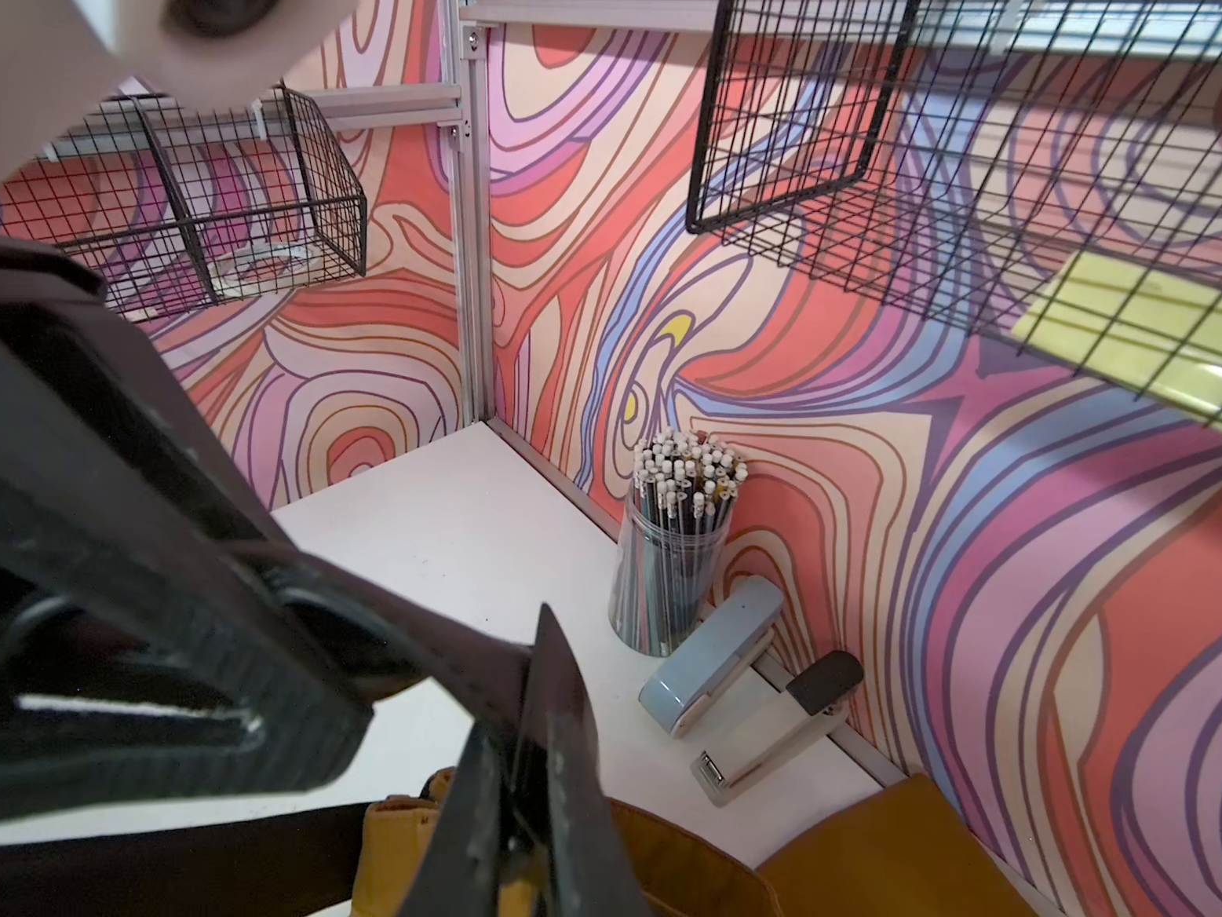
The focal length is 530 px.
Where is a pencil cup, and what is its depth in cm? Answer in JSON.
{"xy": [667, 561], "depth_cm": 42.6}
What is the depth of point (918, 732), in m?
0.418
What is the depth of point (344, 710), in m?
0.083
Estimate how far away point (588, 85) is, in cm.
47.5
